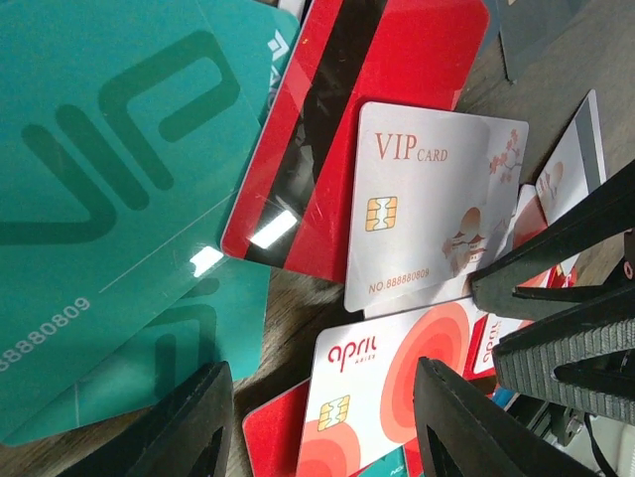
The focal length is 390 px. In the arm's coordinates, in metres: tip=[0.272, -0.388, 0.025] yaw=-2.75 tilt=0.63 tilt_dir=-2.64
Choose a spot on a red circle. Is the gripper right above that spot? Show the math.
Red circle: at (433, 348)
Going straight down, the gripper lands at: (288, 350)
Offset right in the picture ≈ 0.057 m
Offset up in the picture ≈ -0.020 m
Picture right, in the arm's axes = (cos(yaw), sin(yaw)) = (cos(-2.75), sin(-2.75)) = (-0.924, -0.382)
Picture up, in the arm's axes = (-sin(yaw), cos(yaw)) = (0.382, -0.924)
Move = offset right × picture right + offset up × picture up = 0.057 × (-0.924, -0.382) + (-0.020) × (0.382, -0.924) = (-0.060, -0.003) m
Goal = tip + move = (0.272, -0.388) + (-0.060, -0.003) = (0.212, -0.391) m
Distance to move = √((-0.060)² + (-0.003)²) = 0.060 m
Lined up (within 0.02 m)? 0.060 ≥ 0.02, so no
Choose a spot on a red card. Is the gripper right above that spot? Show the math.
Red card: at (397, 70)
Going straight down, the gripper lands at: (288, 350)
Offset right in the picture ≈ 0.032 m
Offset up in the picture ≈ 0.071 m
Picture right, in the arm's axes = (cos(yaw), sin(yaw)) = (cos(-2.75), sin(-2.75)) = (-0.924, -0.382)
Picture up, in the arm's axes = (-sin(yaw), cos(yaw)) = (0.382, -0.924)
Move = offset right × picture right + offset up × picture up = 0.032 × (-0.924, -0.382) + 0.071 × (0.382, -0.924) = (-0.002, -0.078) m
Goal = tip + move = (0.272, -0.388) + (-0.002, -0.078) = (0.270, -0.466) m
Distance to move = √((-0.002)² + (-0.078)²) = 0.078 m
Lined up (within 0.02 m)? 0.078 ≥ 0.02, so no
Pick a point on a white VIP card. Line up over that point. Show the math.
White VIP card: at (437, 209)
Going straight down, the gripper lands at: (288, 350)
Offset right in the picture ≈ 0.052 m
Offset up in the picture ≈ 0.032 m
Picture right, in the arm's axes = (cos(yaw), sin(yaw)) = (cos(-2.75), sin(-2.75)) = (-0.924, -0.382)
Picture up, in the arm's axes = (-sin(yaw), cos(yaw)) = (0.382, -0.924)
Move = offset right × picture right + offset up × picture up = 0.052 × (-0.924, -0.382) + 0.032 × (0.382, -0.924) = (-0.036, -0.049) m
Goal = tip + move = (0.272, -0.388) + (-0.036, -0.049) = (0.236, -0.437) m
Distance to move = √((-0.036)² + (-0.049)²) = 0.061 m
Lined up before moving (within 0.02 m)? 0.061 ≥ 0.02, so no
